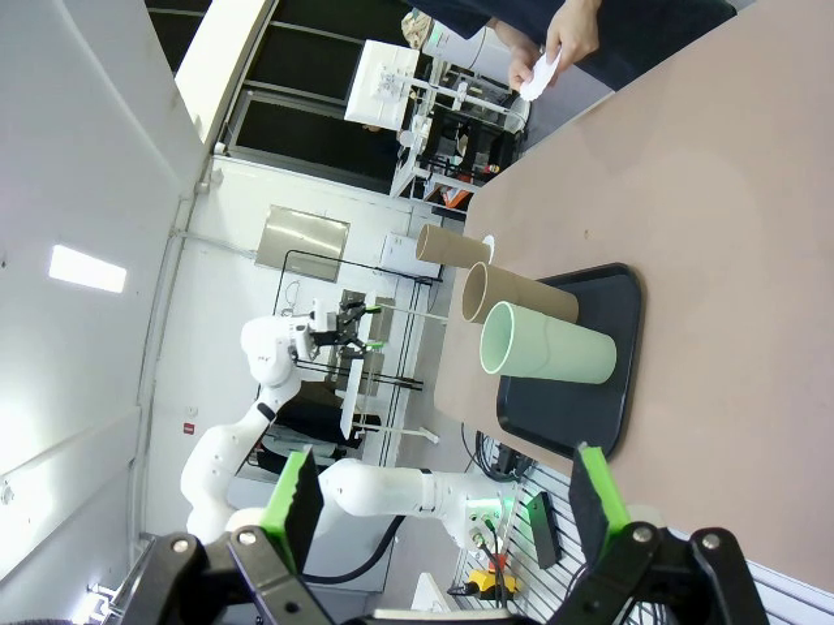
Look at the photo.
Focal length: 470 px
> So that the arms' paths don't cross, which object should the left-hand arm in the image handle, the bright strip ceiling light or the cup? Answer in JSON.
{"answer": "the bright strip ceiling light"}
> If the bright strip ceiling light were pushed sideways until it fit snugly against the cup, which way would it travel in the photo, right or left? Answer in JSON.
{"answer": "right"}
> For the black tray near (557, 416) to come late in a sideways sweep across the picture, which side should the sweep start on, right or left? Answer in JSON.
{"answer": "left"}
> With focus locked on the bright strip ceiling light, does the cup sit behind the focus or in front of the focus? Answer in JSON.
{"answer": "in front of the focus"}
